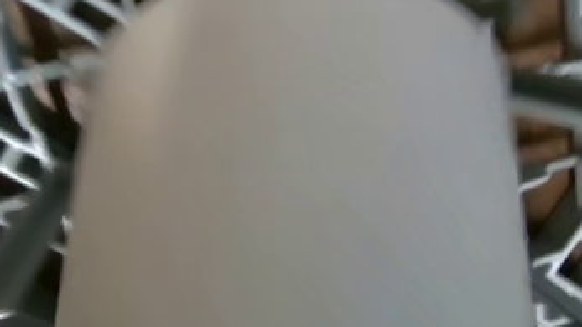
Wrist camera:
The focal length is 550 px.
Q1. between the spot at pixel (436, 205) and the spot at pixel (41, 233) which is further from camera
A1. The spot at pixel (41, 233)

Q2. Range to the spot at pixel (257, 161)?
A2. 0.068 m

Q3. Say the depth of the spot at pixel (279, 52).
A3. 0.074 m

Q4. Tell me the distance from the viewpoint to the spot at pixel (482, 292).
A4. 0.070 m

